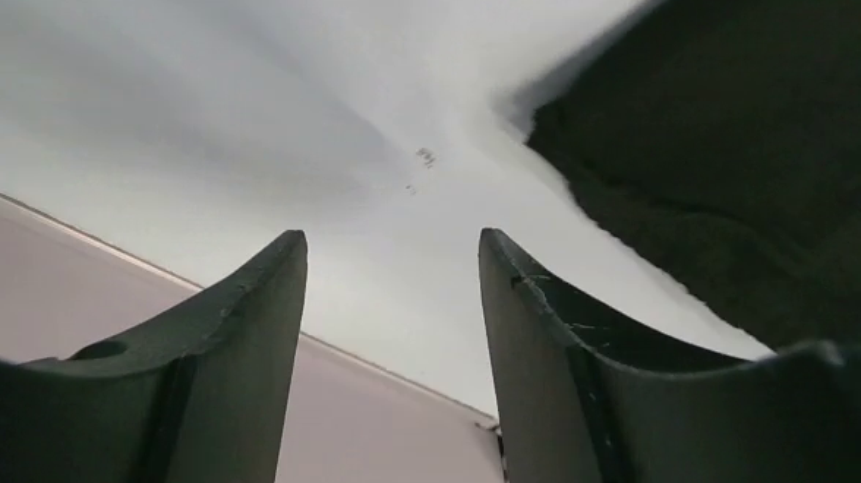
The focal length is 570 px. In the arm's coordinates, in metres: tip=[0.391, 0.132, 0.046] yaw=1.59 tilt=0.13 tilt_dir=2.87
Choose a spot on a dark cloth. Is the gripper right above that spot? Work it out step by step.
Dark cloth: pixel (706, 141)
Spot straight below the gripper: (386, 154)
Gap right in the image ≈ 0.098 m
Gap up in the image ≈ 0.002 m
Image right, in the arm's axes = (cos(yaw), sin(yaw)) = (cos(1.59), sin(1.59)) = (-0.019, 1.000)
Image up, in the arm's axes = (-sin(yaw), cos(yaw)) = (-1.000, -0.019)
Move = gap right * image right + gap up * image up = 0.098 * (-0.019, 1.000) + 0.002 * (-1.000, -0.019) = (-0.004, 0.098) m
New position = tip + move = (0.391, 0.132) + (-0.004, 0.098) = (0.387, 0.230) m
Length of the move = sqrt((-0.004)^2 + 0.098^2) = 0.098 m
Lined up (within 0.02 m)? 0.098 >= 0.02, so no
